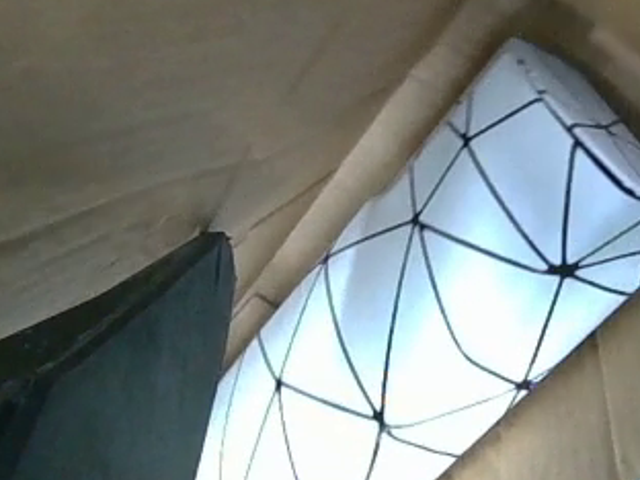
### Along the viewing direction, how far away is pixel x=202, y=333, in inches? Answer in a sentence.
Pixel x=202, y=333 has a depth from the camera of 5.4 in.

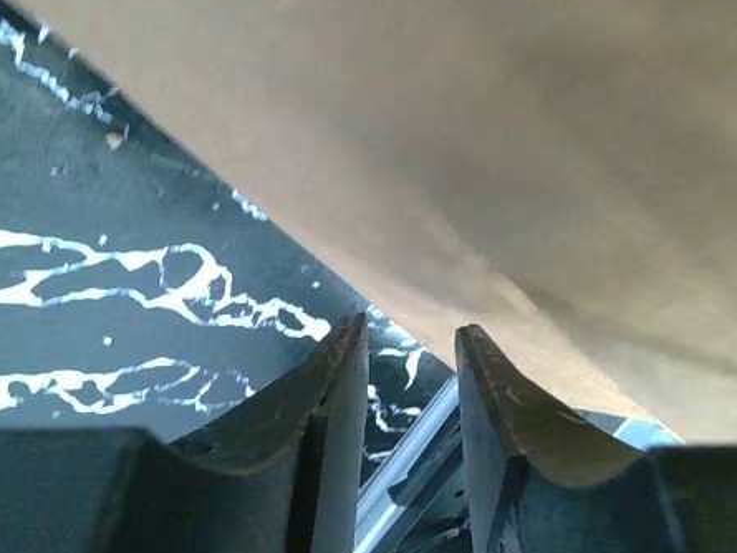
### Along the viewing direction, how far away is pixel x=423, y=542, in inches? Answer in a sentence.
Pixel x=423, y=542 has a depth from the camera of 13.7 in.

